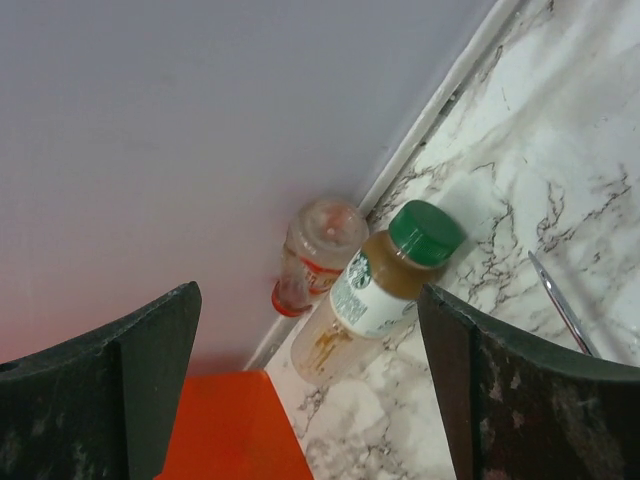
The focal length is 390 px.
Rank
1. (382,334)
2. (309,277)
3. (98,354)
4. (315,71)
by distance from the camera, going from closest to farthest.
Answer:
(98,354) → (315,71) → (382,334) → (309,277)

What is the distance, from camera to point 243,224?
12.54 inches

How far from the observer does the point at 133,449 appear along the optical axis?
9.8 cm

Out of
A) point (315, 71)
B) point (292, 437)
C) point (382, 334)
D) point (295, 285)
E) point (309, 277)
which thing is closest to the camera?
point (315, 71)

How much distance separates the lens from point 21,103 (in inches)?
7.39

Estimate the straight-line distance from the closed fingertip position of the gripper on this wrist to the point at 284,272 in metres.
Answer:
0.209

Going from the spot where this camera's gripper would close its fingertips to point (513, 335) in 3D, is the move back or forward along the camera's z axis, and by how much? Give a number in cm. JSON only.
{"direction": "back", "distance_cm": 5.7}

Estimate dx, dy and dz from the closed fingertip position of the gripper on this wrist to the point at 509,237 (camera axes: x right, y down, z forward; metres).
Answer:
(0.111, -0.023, 0.070)

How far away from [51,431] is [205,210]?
0.761 ft

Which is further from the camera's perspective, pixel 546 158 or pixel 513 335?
pixel 546 158

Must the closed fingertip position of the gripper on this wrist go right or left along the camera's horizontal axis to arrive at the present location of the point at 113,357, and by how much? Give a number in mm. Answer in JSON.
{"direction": "left", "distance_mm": 43}

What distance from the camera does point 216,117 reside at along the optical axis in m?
0.233

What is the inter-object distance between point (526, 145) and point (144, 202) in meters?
0.238

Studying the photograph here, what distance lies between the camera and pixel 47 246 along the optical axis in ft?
0.860

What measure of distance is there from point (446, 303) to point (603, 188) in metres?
0.120

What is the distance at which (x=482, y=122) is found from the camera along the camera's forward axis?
234 mm

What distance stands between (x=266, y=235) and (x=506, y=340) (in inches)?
10.58

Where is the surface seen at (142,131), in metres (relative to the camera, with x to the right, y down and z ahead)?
(-0.103, -0.064, 0.222)

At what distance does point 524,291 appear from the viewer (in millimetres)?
212

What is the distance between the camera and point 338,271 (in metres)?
0.287

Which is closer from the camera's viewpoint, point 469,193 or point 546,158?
point 546,158

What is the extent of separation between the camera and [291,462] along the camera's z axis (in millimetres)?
398

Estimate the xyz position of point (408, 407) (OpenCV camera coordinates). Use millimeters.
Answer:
(62, 120, 284)

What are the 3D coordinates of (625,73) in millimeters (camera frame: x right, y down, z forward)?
(136, -76, 174)

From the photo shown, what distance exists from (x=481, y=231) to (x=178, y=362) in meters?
0.184

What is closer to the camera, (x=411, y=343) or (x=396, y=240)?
(x=396, y=240)

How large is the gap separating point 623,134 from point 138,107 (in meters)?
0.239
